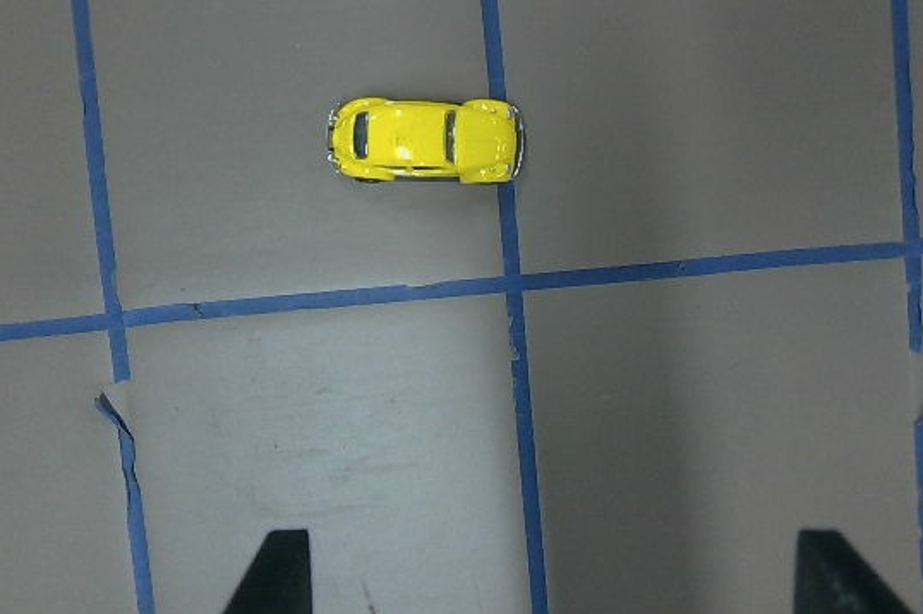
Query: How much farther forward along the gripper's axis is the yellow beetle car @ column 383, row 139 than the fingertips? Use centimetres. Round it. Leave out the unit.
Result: 30
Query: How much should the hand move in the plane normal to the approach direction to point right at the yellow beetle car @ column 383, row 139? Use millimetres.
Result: left 70, up 97
